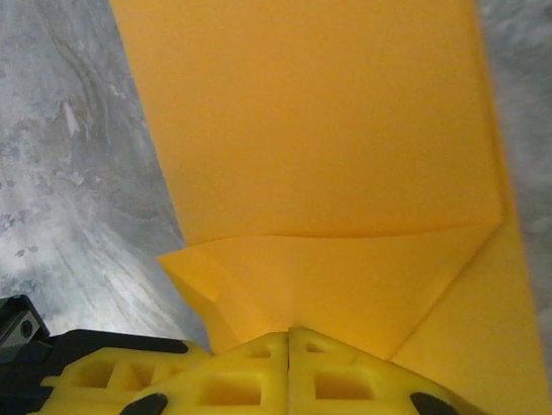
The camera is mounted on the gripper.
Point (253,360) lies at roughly 76 mm from the camera.
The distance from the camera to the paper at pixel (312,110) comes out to 70 mm.
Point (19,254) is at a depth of 664 mm.
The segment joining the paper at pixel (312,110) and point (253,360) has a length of 48 mm.
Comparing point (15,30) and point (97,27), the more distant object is point (15,30).
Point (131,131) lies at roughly 143 mm from the camera.
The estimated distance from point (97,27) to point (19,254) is 652 mm.
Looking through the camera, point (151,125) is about 125 mm away.
